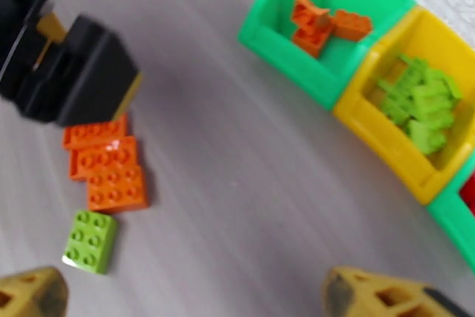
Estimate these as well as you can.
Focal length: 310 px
### Which side should I shove the lime green brick at (89, 247) from, right or left, so it slides out of the frame across the closer side edge?
A) left
B) right
B) right

### Would the yellow bin at (420, 35) be on the right or left hand side of a person facing the camera head-on?
A) right
B) left
B) left

### In top-left-origin pixel coordinates, would checking whether the y of the orange brick at (113, 191) is below the y of the lime green brick at (89, 247) numerically return true?
A) no
B) yes
B) yes

### When the yellow bin at (420, 35) is dragged toward the photo's centre, which side of it trails, left or right?
A) left
B) right
B) right

### Scanning this image left to right, as in English, would you reach the lime green brick at (89, 247) before or after the centre?
A) before
B) after
A) before

